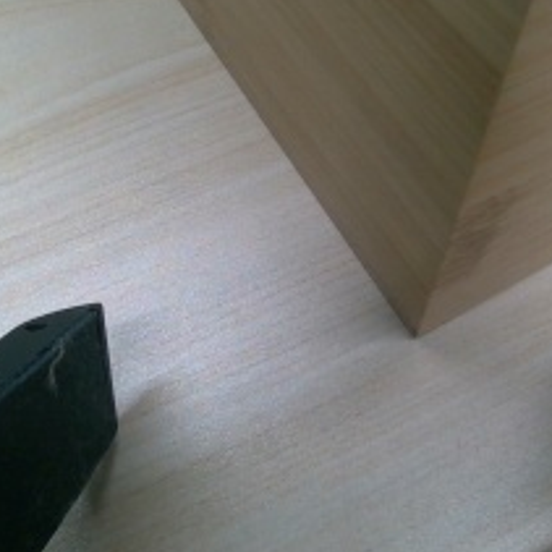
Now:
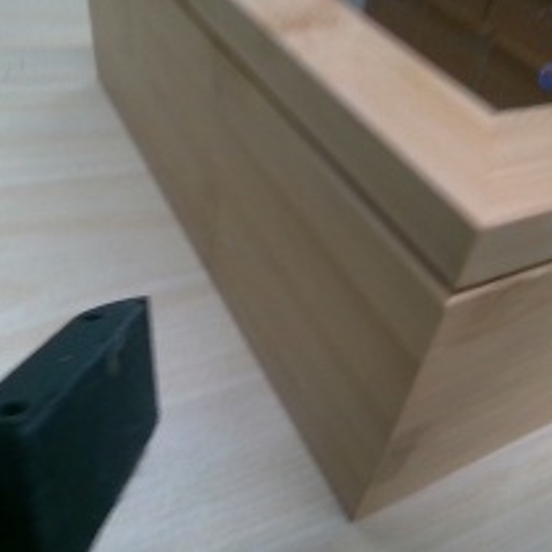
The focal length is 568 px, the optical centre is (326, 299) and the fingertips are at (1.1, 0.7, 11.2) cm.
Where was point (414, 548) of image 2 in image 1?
[500, 362]
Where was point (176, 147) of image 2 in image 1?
out of view
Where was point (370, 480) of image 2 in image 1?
[434, 281]
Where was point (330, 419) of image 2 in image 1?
[378, 212]
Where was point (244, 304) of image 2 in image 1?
[255, 74]
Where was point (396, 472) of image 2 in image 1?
[471, 268]
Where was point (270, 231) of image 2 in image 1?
out of view
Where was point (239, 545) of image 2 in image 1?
[274, 375]
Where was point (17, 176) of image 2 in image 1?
out of view
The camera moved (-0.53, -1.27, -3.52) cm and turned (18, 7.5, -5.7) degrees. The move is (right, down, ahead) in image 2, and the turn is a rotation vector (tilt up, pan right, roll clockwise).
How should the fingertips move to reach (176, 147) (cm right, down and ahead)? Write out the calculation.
Match in image 1: out of view, so can't triangulate
Estimated depth: about 18.1 cm
Right of the camera = (x - centre x) * depth / focal length = (176 - 326) * 18.1 / 568 = -4.8 cm
Down from the camera = (y - centre y) * depth / focal length = (147 - 299) * 18.1 / 568 = -4.8 cm
From the fingertips = (right, down, depth) - fingertips = (-4.8, -4.8, 18.1) - (1.1, 0.7, 11.2) = (-5.9, -5.5, 6.9) cm
Between the fingers? no
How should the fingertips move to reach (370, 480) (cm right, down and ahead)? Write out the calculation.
Match in image 1: (434, 281)
Lens distortion: small
With the camera's turn undone = (434, 281) rotated by (-18, -7.5, 5.7) degrees = (353, 470)
Shift in x = 353 - 370 = -17 px
Pixels from centre = 353 - 326 = 27 px
Depth = (focal length * move right - pixels from centre * move ahead) / shift = (568 * (-0.53) - 27 * (-3.52)) / (-17) = (-301.04 - (-95.04)) / (-17) = -206 / (-17) = 12.1 cm
Right of the camera = (x - centre x) * depth / focal length = (370 - 326) * 12.1 / 568 = 0.9 cm
Down from the camera = (y - centre y) * depth / focal length = (480 - 299) * 12.1 / 568 = 3.9 cm
From the fingertips = (right, down, depth) - fingertips = (0.9, 3.9, 12.1) - (1.1, 0.7, 11.2) = (-0.2, 3.2, 0.9) cm
Between the fingers? no
